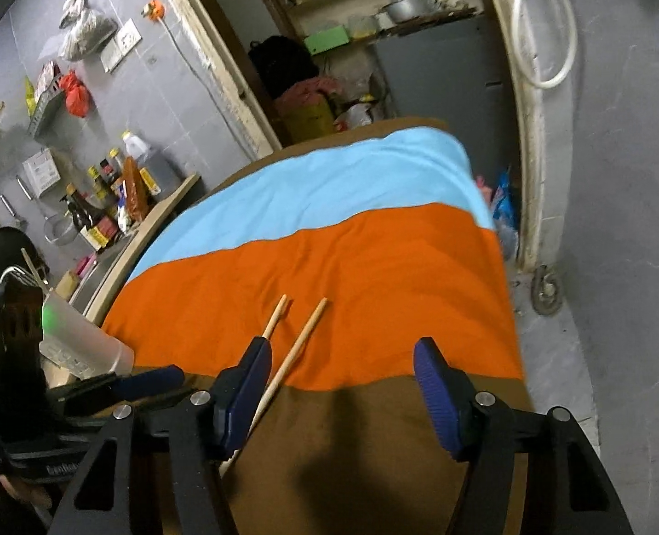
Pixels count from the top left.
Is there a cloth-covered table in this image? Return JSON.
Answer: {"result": true}
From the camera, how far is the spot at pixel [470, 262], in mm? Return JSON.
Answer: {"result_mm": 187}
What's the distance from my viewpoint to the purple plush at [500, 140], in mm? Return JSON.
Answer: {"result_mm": null}
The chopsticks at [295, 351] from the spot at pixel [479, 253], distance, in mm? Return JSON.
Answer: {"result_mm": 153}
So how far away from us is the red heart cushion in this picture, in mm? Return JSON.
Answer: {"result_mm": null}
